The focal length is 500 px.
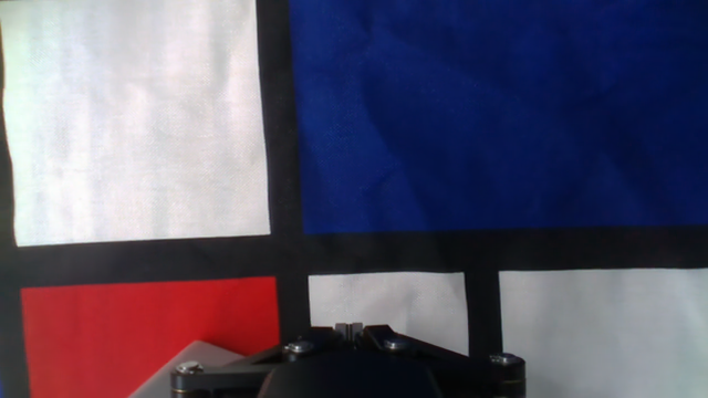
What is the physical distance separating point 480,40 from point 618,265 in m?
0.16

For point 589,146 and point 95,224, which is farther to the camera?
point 95,224

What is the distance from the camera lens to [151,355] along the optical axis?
0.32 m

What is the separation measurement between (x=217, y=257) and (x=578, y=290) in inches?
8.67

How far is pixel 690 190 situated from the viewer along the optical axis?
292 mm

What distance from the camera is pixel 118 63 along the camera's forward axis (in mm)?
312

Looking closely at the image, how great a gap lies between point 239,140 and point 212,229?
5.8cm

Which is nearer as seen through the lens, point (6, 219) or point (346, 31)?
point (346, 31)

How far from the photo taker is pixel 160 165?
0.31 meters

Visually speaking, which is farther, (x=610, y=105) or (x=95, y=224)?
(x=95, y=224)

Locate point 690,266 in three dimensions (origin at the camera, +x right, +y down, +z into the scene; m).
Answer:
(0.195, 0.043, 0.294)

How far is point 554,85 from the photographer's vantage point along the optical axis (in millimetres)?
295

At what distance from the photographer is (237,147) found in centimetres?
30.9

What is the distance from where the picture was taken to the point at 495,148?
0.30 m

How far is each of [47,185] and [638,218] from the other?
1.193ft

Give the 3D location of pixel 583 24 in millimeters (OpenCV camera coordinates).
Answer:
(132, -99, 293)

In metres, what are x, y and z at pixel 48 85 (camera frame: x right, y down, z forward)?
(-0.195, -0.069, 0.316)

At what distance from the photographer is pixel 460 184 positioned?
30.1 centimetres

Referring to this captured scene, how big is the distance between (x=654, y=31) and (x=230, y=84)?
0.25 meters

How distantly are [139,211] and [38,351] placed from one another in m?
0.12

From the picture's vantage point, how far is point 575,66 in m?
0.29
